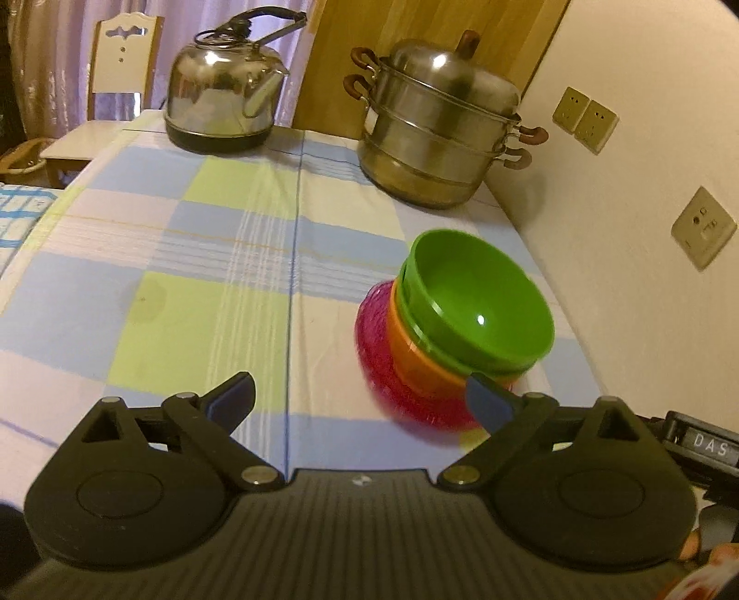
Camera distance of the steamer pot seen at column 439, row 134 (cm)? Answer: 51.4 centimetres
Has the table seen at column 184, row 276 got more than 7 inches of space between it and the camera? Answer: Yes
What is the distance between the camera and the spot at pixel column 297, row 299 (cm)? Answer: 39.0 centimetres
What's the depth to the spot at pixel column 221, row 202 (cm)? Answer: 46.7 centimetres
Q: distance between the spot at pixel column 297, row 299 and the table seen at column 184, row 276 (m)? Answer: 0.136 metres
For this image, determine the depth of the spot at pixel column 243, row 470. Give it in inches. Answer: 2.4 inches
